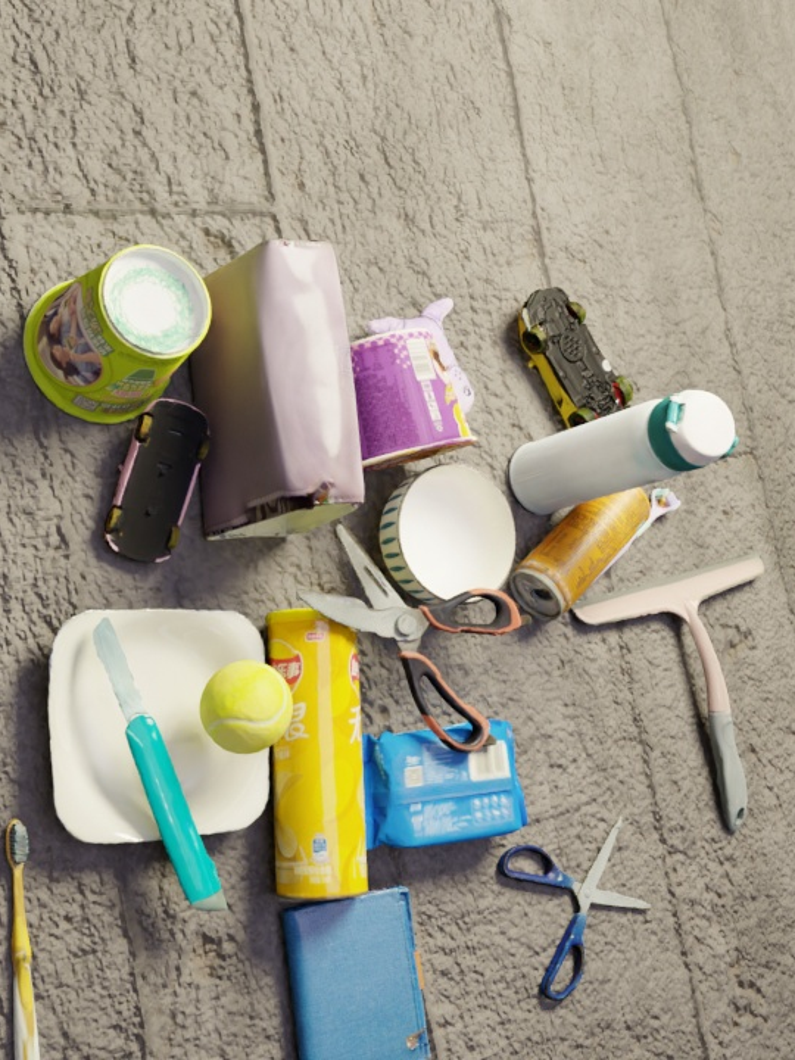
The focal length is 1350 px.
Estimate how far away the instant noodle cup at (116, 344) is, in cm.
95.9
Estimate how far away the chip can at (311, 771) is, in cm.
101.5
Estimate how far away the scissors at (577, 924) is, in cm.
115.7
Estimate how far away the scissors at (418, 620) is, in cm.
103.8
